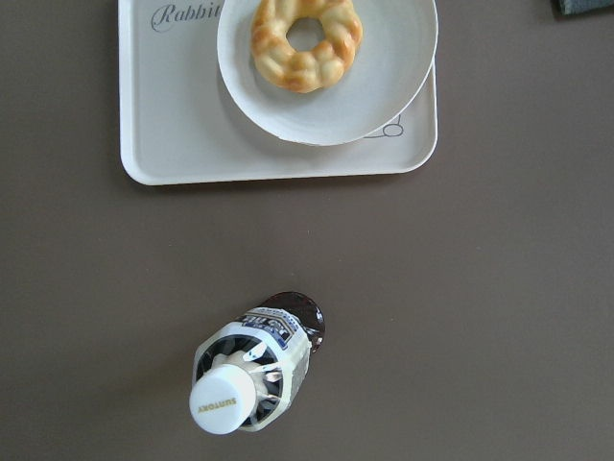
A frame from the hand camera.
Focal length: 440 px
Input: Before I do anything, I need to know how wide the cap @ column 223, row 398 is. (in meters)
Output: about 0.030 m
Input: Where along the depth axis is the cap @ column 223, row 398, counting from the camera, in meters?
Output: about 0.216 m
